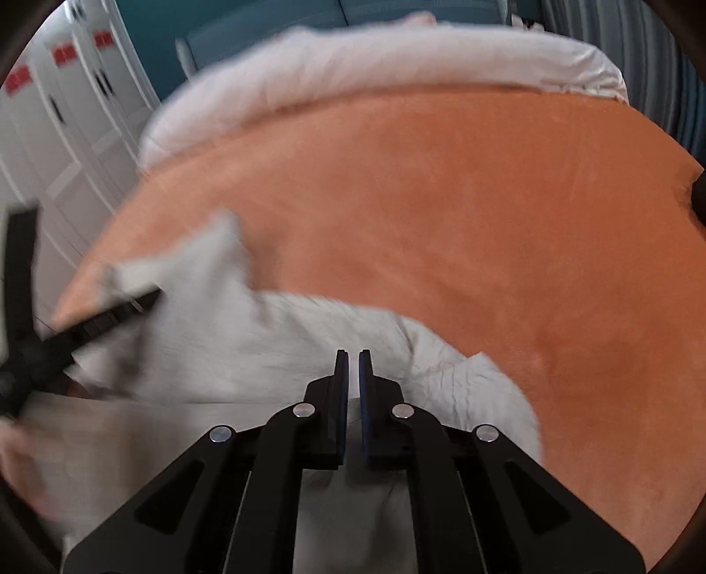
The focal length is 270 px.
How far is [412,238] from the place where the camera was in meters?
0.204

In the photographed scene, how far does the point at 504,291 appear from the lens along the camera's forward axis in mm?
155

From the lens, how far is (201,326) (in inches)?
6.86

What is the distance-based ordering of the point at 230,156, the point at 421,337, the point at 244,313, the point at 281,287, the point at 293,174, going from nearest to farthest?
the point at 421,337
the point at 244,313
the point at 281,287
the point at 293,174
the point at 230,156

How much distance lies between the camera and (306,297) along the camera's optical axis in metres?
0.179

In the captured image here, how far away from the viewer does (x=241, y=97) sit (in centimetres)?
55.2

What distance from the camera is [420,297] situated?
17.0cm

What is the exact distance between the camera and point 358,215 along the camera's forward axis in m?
0.238

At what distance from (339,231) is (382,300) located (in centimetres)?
8.5

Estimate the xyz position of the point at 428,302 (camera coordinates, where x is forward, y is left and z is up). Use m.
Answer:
(0.167, -0.048, -0.008)

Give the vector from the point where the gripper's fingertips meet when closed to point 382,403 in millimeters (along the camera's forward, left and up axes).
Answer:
(-44, -9, -2)

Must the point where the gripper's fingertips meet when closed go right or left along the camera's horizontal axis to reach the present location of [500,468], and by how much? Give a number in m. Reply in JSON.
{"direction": "right", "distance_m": 0.036}

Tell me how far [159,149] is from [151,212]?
41.6cm

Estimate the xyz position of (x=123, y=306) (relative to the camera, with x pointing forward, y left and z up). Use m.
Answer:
(0.138, 0.156, -0.012)

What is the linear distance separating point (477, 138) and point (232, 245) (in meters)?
0.313

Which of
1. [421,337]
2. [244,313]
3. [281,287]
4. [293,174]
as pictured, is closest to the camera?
[421,337]

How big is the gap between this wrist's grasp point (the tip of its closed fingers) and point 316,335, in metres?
0.038

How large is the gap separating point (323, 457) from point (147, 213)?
2.120ft

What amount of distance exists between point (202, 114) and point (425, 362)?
850mm

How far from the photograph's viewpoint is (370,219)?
0.231 meters

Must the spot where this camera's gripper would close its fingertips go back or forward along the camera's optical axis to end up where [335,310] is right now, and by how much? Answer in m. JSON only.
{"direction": "forward", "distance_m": 0.038}

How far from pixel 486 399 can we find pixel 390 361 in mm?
54

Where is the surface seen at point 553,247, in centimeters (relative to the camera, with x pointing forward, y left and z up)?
(16.1, -15.1, 3.1)

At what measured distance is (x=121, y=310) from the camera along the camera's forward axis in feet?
0.444

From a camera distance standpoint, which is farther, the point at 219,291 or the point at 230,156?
the point at 230,156

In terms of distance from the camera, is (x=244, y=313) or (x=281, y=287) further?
(x=281, y=287)
